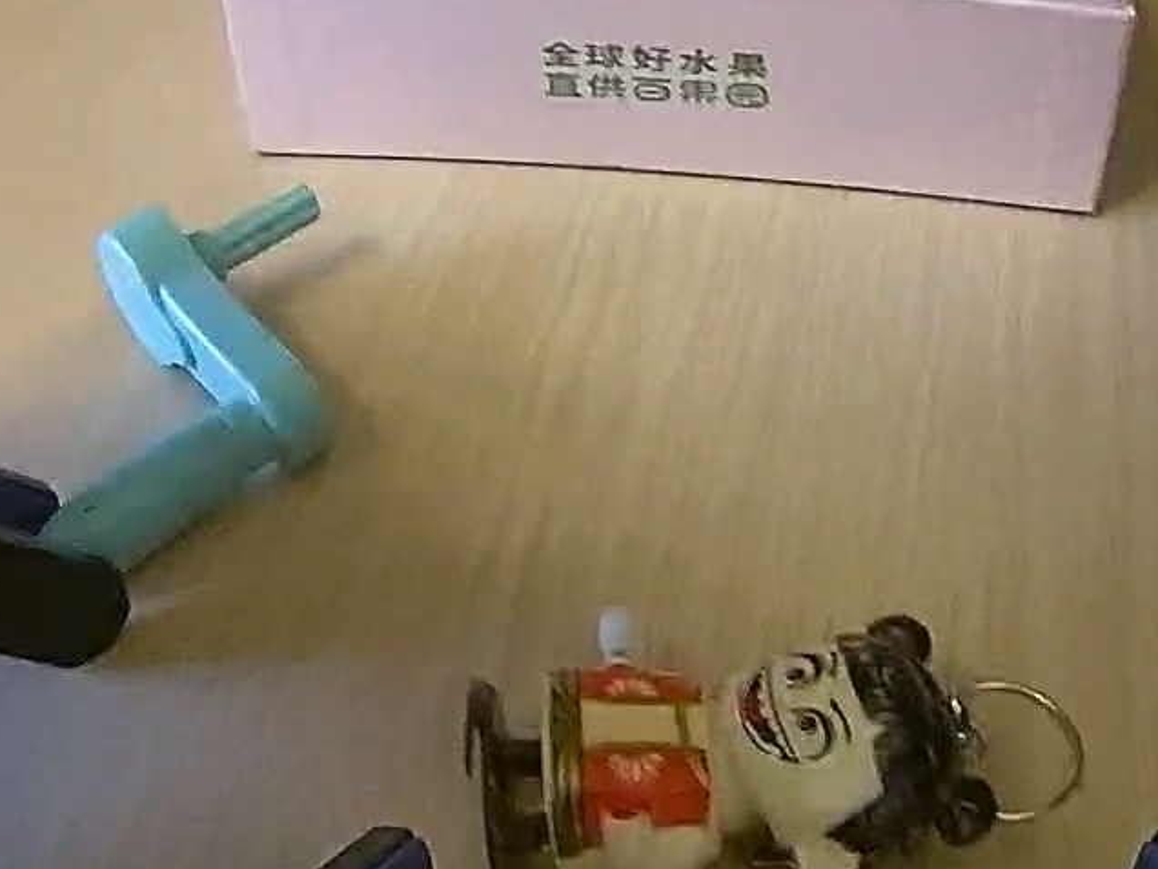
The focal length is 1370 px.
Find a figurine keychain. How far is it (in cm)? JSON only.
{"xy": [832, 756], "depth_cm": 16.9}
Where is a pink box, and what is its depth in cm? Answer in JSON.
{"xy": [894, 50], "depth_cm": 27.4}
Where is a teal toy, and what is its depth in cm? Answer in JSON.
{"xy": [175, 303], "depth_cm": 23.3}
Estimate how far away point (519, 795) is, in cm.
18.4
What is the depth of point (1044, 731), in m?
0.203
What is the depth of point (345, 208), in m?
0.290
